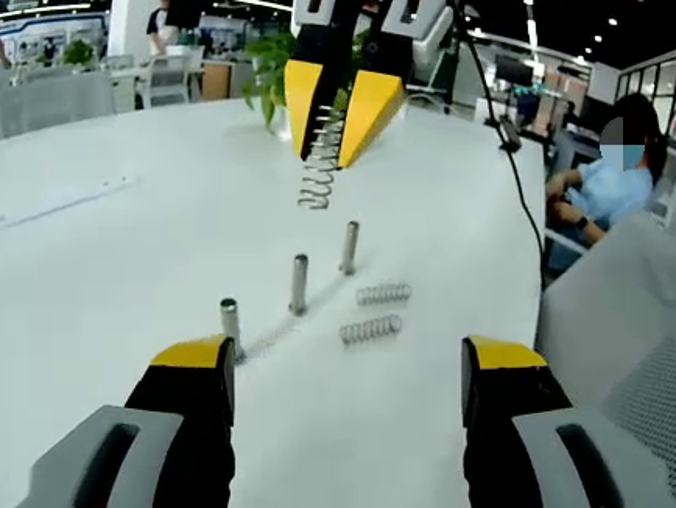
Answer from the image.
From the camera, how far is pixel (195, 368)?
Maybe 8.4 centimetres.

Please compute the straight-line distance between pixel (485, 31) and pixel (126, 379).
My estimate is 670.5 centimetres.

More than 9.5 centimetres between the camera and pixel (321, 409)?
yep

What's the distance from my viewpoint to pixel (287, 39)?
Pixel (287, 39) sits about 63.7 centimetres away.

